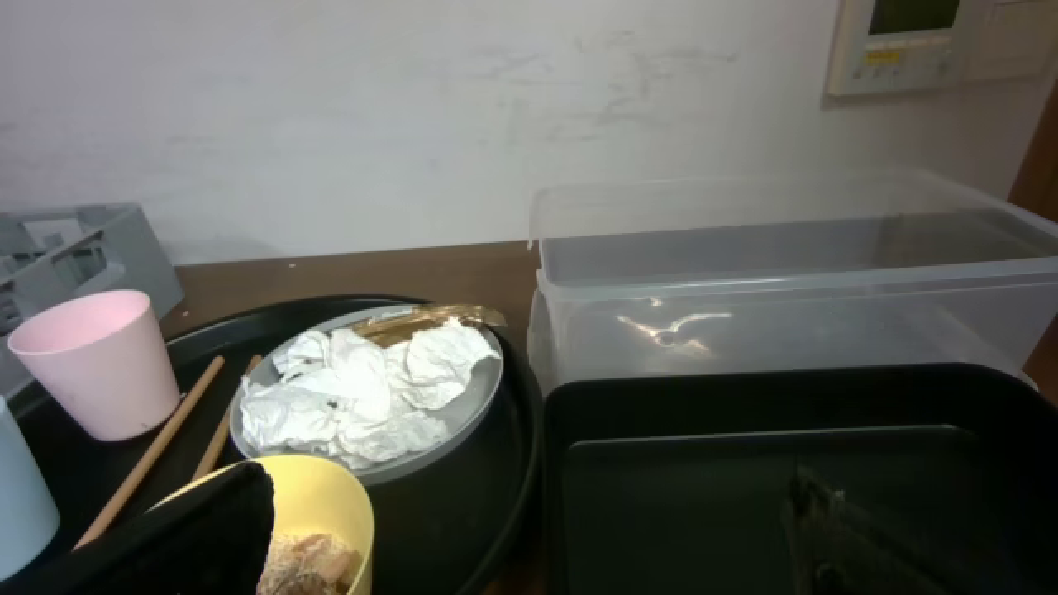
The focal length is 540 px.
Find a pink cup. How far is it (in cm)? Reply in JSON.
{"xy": [90, 346], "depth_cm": 32.1}
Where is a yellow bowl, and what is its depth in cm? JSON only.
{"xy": [321, 501], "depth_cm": 27.6}
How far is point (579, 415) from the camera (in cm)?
32.8
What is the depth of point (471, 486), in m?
0.309
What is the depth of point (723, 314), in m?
0.307
